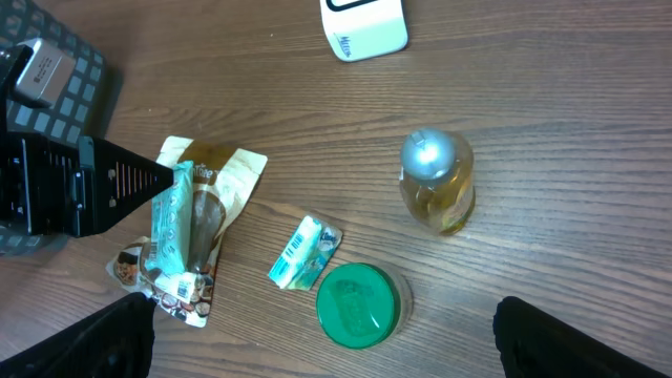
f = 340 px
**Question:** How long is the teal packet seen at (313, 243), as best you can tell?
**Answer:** 76 mm

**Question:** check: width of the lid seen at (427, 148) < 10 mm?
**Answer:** no

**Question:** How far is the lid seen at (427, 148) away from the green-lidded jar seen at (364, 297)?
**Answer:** 135 mm

